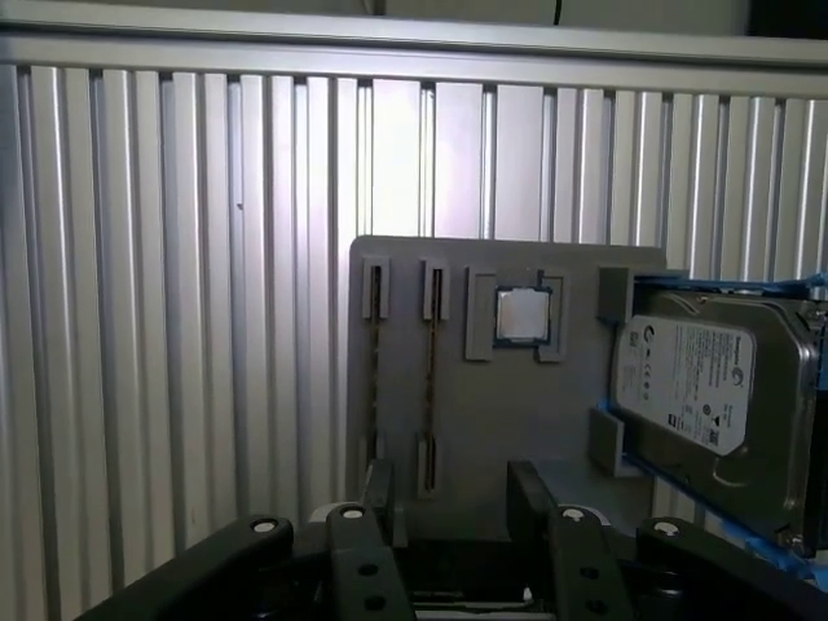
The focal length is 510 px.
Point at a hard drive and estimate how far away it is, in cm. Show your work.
Position in the image: (717, 395)
Endpoints: (719, 293), (719, 514)
Size in pixels = 514 − 293 = 221 px
True size ≈ 10.2 cm
Distance from the camera = focal length × true size / size in pixels = 510 × 10.2 / 221 = 23.5 cm
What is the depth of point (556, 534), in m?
0.101
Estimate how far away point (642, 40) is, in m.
0.325
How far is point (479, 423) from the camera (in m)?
0.331
